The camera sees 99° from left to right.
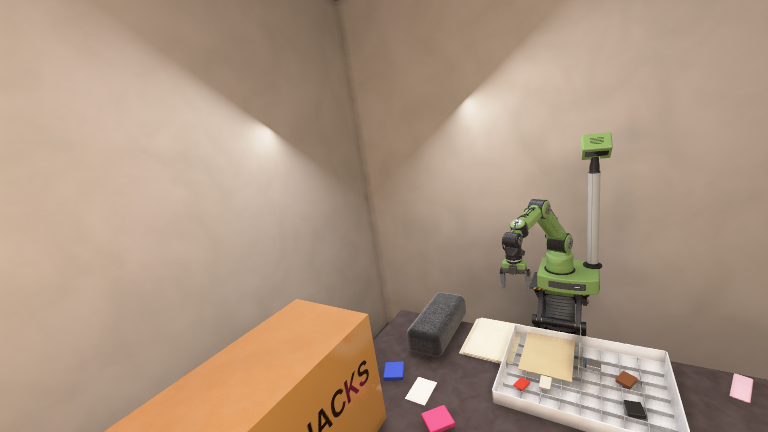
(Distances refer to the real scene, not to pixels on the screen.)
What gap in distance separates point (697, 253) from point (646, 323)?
0.523 metres

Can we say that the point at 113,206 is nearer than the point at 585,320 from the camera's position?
Yes

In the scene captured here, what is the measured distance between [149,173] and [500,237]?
2098mm

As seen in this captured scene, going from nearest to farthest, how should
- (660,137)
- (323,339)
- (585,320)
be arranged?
(323,339) → (660,137) → (585,320)

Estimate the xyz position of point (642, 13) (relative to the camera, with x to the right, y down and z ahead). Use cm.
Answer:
(128.6, -100.7, 164.4)

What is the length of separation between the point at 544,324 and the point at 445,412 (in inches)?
34.31

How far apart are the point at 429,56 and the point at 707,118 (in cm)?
154.7

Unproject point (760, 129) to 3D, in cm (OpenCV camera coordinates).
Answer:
(177.2, -40.7, 155.6)

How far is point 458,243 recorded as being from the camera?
8.352 feet

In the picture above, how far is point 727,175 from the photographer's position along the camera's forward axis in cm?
166.1

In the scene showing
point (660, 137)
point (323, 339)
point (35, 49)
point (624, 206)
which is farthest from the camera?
point (624, 206)

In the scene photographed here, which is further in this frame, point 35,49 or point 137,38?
point 137,38

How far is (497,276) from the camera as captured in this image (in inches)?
96.90

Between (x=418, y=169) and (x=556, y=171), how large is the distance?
0.943 metres

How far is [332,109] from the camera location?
2457 millimetres

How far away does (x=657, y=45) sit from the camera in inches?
65.00

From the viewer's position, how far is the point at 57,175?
1.200m

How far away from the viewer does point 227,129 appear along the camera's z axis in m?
1.755

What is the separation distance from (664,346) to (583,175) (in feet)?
3.843

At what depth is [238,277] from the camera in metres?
1.824

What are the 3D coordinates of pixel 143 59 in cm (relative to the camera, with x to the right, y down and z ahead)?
(-103.5, -67.4, 142.3)

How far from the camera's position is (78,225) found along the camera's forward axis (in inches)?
49.29
